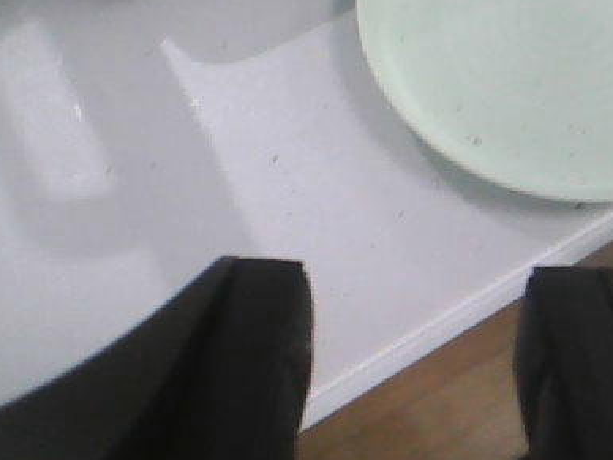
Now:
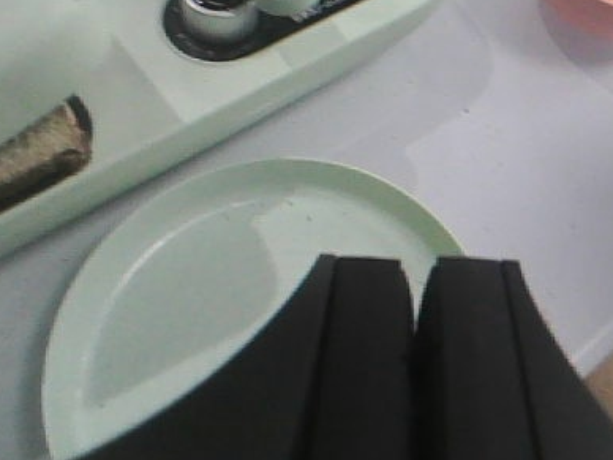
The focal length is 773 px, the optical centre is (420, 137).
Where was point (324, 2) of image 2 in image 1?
out of view
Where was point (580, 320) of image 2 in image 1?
out of view
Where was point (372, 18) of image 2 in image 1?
out of view
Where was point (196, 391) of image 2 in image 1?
on the gripper
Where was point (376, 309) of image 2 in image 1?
on the gripper
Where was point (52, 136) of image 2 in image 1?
out of view
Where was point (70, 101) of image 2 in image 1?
out of view
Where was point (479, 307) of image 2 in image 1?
on the gripper
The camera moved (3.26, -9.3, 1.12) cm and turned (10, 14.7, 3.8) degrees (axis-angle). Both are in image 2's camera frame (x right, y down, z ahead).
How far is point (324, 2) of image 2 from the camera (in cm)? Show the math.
Same point in image 1: out of view, so can't triangulate
Estimated depth ≈ 37.9 cm
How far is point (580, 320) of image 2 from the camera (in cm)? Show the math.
Same point in image 1: out of view, so can't triangulate
Estimated depth ≈ 38.1 cm
